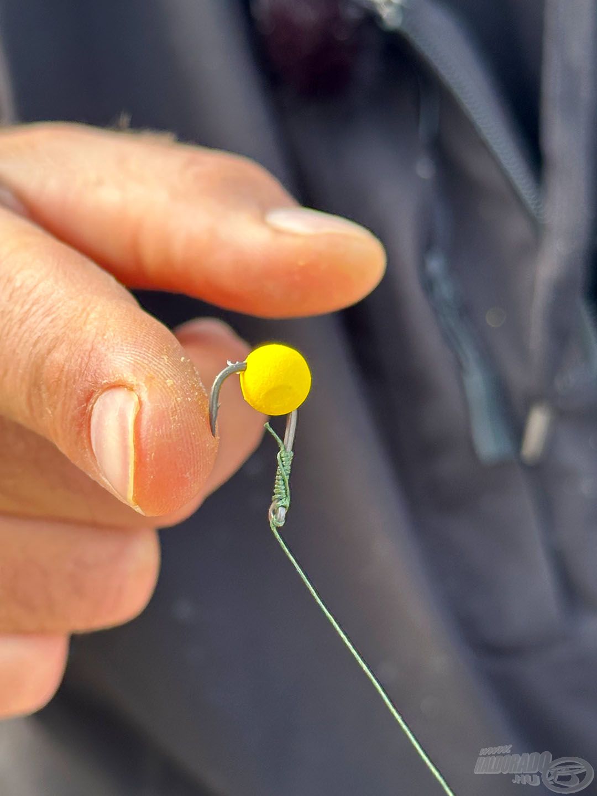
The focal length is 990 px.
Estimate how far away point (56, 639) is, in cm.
14.4
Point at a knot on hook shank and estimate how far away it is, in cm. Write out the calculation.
Location: (280, 483)
Opposite edges: (268, 423), (279, 527)
Span in the image = √((279 - 268)² + (527 - 423)²) = 105 px
True span ≈ 1.2 cm
Distance = focal length × true span / span in the image = 990 × 1.2 / 105 = 11.3 cm
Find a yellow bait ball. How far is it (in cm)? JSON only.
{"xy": [275, 379], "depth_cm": 10.7}
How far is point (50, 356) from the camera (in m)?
0.112
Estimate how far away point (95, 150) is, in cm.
14.4
